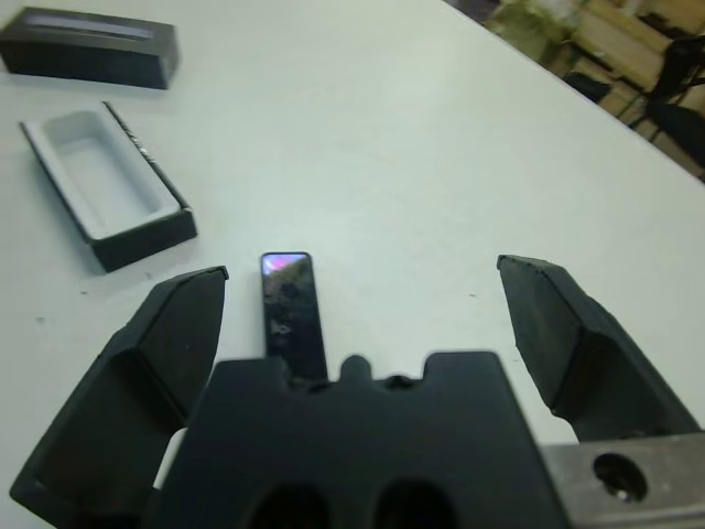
Prompt: does the camera sit more than 0.29 m from the spot at [259, 347]
Response: no

Prompt: Which one is farther, camera-wise: the box at pixel [149, 233] or the spot at [595, 172]?
Response: the spot at [595, 172]

Prompt: Check whether the distance from the camera to the spot at [579, 262] is below 0.1 m.
Response: no

Prompt: the depth at the spot at [29, 222]?
Response: 0.168 m

